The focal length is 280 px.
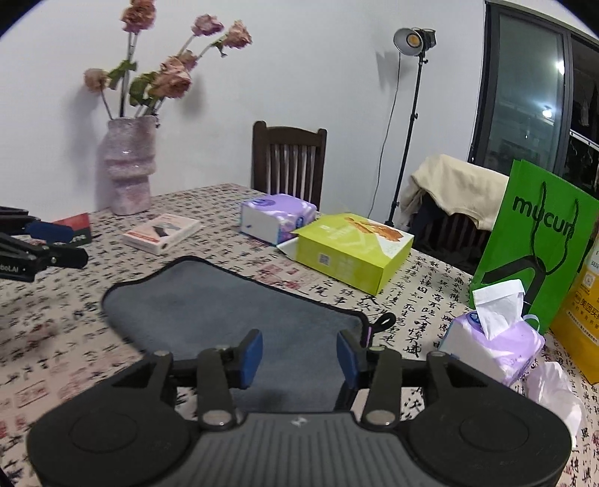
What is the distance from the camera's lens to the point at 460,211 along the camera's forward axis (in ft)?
3.57

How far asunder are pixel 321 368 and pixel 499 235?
376 millimetres

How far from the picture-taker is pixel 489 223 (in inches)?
39.91

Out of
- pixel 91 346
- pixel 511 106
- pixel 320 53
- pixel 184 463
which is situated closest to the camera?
pixel 184 463

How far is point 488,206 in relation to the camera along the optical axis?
1.01 m

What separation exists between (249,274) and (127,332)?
20.7 cm

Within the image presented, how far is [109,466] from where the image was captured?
0.107 ft

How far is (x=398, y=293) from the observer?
43.2 centimetres

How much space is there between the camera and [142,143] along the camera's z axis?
51.3 cm

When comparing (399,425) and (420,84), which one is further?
(420,84)

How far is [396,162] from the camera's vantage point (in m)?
1.55

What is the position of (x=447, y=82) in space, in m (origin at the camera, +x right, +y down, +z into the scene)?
(0.930, -1.189, 1.288)

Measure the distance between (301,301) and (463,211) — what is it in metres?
1.07

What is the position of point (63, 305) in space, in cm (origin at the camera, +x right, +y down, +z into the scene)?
(-32.9, 4.8, 27.6)

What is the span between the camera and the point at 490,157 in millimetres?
1422

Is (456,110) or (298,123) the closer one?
(298,123)

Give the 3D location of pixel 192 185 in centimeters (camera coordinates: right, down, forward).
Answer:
(-35.3, -27.2, 82.3)

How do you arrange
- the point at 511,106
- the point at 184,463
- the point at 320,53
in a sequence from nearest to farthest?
the point at 184,463
the point at 320,53
the point at 511,106

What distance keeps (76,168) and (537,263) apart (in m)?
0.99

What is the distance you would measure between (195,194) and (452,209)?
3.439 ft

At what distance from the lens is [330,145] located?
1.28 m

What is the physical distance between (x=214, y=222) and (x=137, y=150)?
25.8 centimetres

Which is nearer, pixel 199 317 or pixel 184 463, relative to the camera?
pixel 184 463
